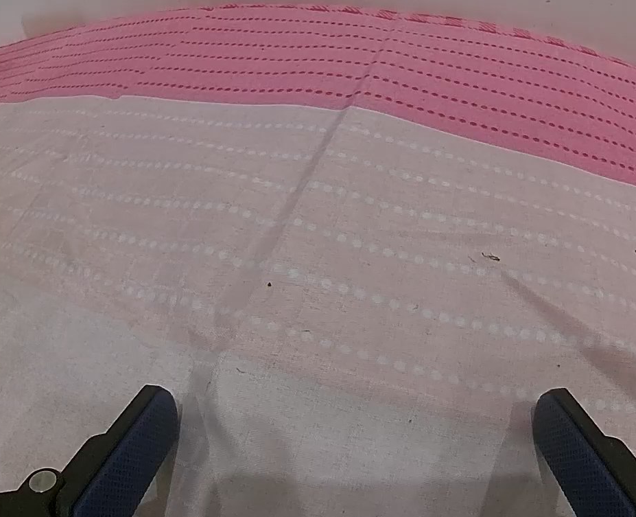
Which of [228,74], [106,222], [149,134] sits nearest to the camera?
[106,222]

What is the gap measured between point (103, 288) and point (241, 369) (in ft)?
0.211

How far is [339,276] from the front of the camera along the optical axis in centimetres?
13.7

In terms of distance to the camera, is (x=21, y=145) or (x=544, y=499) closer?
(x=544, y=499)

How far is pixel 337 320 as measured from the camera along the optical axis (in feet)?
0.417

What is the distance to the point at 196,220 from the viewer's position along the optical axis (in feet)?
0.516

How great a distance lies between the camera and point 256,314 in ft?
0.427

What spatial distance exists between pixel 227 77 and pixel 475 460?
22.6cm

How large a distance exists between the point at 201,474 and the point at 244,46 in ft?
0.821

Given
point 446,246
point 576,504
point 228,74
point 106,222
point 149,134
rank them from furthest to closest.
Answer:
point 228,74
point 149,134
point 106,222
point 446,246
point 576,504

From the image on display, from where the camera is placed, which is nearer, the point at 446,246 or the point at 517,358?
the point at 517,358

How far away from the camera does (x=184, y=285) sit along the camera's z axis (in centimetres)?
13.9

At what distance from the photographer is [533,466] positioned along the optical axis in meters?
0.094

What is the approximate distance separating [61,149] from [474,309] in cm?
22.4

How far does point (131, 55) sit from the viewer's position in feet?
0.888

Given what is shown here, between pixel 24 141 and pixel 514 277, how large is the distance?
28.0 cm

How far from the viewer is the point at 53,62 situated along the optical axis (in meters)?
0.301

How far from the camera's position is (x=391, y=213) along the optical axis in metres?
0.153

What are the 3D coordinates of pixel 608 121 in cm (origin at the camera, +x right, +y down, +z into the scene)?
(16.2, -7.9, 19.0)

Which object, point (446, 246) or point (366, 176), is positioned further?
point (366, 176)

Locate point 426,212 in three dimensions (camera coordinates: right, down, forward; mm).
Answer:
(40, -17, 152)

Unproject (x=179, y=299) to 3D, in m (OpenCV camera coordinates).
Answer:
(-0.046, 0.013, 0.136)

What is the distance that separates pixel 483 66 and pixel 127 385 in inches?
9.53
